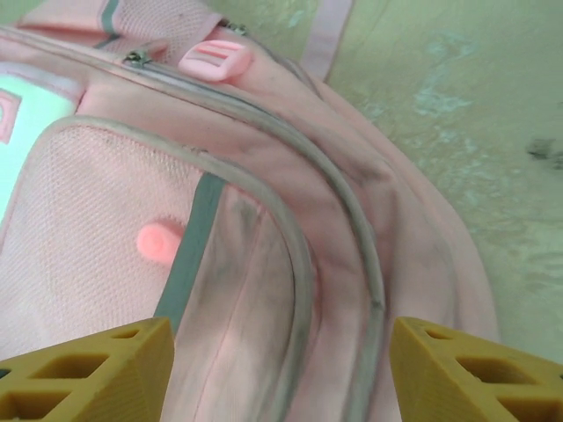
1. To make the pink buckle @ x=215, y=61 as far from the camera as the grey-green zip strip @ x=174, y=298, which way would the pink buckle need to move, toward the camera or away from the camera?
Toward the camera
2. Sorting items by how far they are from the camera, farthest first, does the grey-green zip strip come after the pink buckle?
Yes
